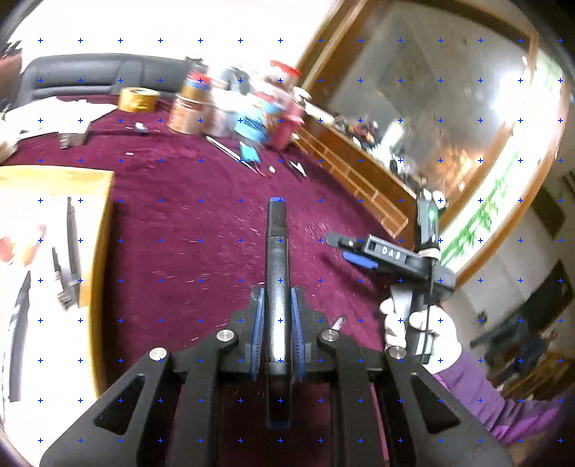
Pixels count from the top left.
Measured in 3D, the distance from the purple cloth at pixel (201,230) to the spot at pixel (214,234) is 0.7 inches.
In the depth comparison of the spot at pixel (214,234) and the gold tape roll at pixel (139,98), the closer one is the spot at pixel (214,234).
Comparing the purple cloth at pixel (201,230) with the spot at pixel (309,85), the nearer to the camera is the purple cloth at pixel (201,230).
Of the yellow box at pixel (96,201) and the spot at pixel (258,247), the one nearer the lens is the yellow box at pixel (96,201).
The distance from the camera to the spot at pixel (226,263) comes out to 8.9 inches.
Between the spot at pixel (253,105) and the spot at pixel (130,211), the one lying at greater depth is the spot at pixel (253,105).
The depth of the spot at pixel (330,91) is 51.9 inches.
